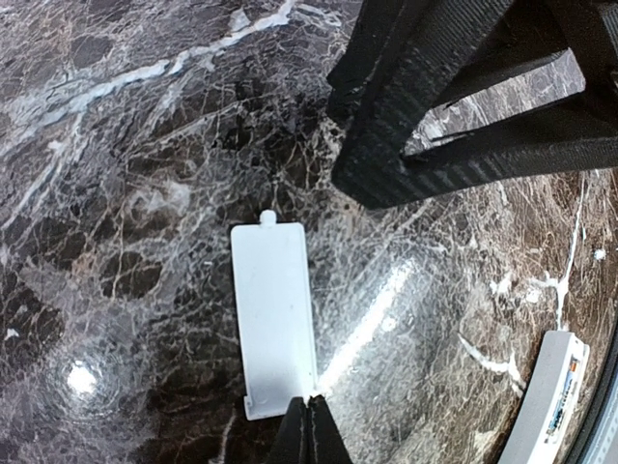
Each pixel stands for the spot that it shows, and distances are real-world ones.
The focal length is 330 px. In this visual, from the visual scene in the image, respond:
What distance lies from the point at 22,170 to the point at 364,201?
0.108 meters

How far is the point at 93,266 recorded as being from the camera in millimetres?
87

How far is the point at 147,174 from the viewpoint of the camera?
0.314 ft

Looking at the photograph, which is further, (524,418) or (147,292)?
(524,418)

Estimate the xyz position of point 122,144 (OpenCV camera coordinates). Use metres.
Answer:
(-0.058, -0.029, 0.094)

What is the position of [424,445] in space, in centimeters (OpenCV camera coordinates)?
(5.3, 9.1, 11.5)

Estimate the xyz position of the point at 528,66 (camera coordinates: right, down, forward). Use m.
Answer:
(0.070, -0.051, 0.076)

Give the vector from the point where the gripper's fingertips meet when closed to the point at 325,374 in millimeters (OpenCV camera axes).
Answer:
(6, -6, 14)

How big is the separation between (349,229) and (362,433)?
77 millimetres

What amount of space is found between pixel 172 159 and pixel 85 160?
3.0cm

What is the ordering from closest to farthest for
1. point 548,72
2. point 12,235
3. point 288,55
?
point 12,235, point 288,55, point 548,72

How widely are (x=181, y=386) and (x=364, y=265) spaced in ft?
0.243

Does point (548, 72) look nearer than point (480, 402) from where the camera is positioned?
No

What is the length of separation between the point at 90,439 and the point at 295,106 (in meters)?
0.136

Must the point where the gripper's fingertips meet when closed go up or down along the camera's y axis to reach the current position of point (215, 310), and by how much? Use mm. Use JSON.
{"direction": "up", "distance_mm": 30}

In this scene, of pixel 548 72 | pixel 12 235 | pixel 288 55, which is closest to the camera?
pixel 12 235

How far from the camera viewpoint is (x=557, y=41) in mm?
67

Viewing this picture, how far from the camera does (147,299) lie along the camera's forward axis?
91 mm

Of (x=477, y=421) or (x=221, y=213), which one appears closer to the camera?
(x=221, y=213)

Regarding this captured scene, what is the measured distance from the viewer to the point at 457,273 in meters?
0.130

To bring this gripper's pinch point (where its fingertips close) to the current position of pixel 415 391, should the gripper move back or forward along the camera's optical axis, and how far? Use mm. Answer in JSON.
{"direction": "forward", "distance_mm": 24}

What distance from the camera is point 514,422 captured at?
0.135 metres

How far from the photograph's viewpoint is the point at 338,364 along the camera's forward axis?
108 millimetres

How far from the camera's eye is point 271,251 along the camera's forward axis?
0.105m

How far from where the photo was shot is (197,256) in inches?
3.86

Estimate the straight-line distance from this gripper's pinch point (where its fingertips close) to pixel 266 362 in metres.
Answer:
0.020

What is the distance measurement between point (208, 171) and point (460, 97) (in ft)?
0.272
